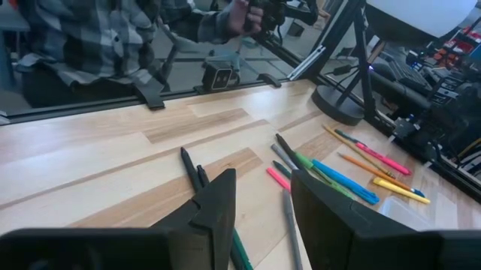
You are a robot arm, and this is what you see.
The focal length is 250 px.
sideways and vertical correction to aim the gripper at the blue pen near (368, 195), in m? 0.207 right, 0.184 down
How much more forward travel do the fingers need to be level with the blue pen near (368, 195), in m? 0.258
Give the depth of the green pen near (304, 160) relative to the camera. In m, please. 0.420
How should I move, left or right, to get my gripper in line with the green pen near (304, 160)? right
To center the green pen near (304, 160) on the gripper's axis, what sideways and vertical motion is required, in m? 0.098 right, 0.130 down
